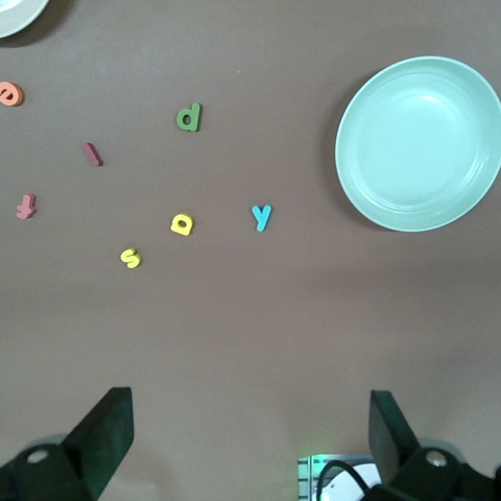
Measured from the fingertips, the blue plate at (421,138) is 41.7 cm away.
